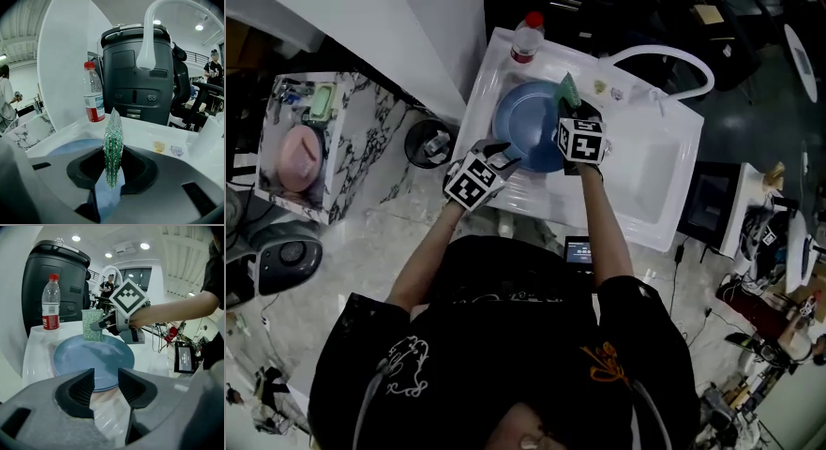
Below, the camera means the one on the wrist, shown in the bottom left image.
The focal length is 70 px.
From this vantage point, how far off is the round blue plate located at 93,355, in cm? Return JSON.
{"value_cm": 22.3}

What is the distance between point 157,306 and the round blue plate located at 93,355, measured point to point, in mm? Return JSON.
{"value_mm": 244}

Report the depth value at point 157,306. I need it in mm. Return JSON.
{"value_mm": 142}

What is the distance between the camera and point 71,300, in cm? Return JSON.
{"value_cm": 44.2}

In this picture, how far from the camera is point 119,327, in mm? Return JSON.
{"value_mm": 158}

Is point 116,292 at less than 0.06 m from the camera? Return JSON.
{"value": false}

